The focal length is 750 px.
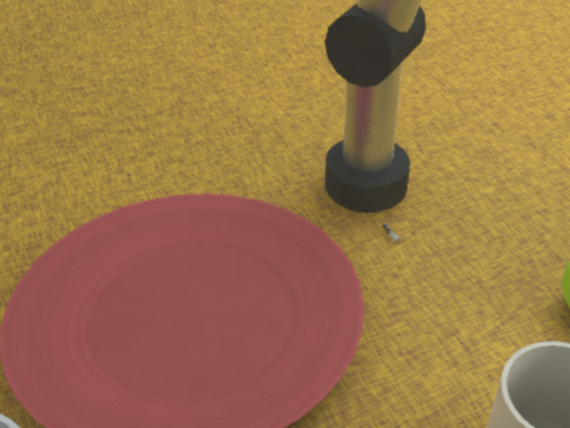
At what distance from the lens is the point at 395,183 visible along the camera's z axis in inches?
24.14

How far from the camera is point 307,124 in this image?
2.399ft

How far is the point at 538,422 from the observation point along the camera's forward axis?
464 millimetres

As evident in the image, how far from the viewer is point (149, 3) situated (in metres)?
0.93

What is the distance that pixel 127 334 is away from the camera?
53.1cm
